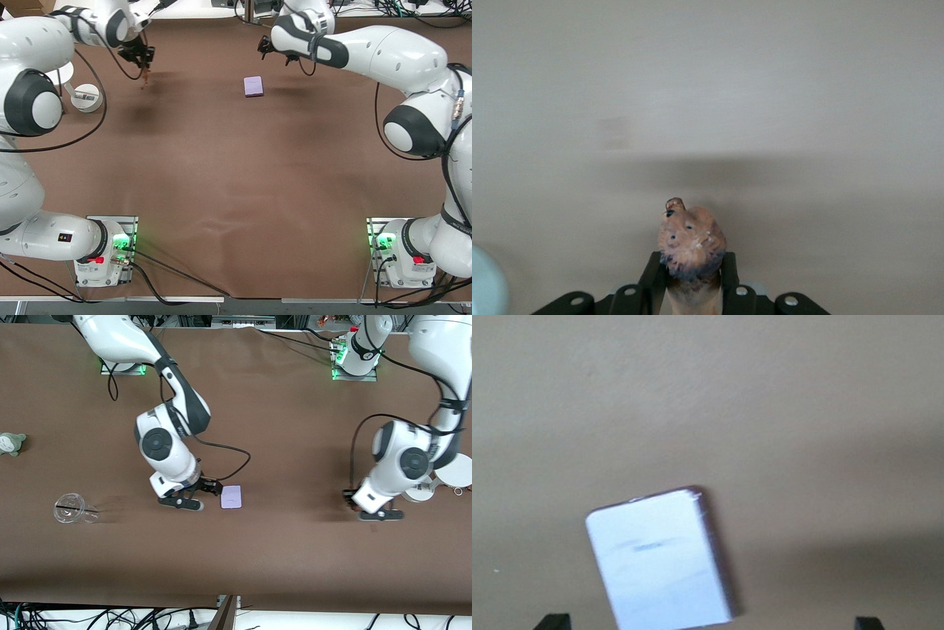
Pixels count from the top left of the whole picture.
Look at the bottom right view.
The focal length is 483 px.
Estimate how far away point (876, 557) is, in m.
0.284
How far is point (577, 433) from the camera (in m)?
0.309
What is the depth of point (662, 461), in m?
0.301
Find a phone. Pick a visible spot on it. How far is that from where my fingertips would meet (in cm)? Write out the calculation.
Where the fingertips would meet: pixel (717, 629), depth ≈ 16.4 cm
Phone: pixel (660, 562), depth ≈ 29.4 cm
Ahead = object depth − fingertip depth = 29.4 − 16.4 = 13.0 cm
Right of the fingertips ≈ -4.4 cm
Down from the fingertips ≈ 0.6 cm
Distance = √(ahead² + right² + down²) = √(13.0² + (-4.4)² + 0.6²) = 13.7 cm
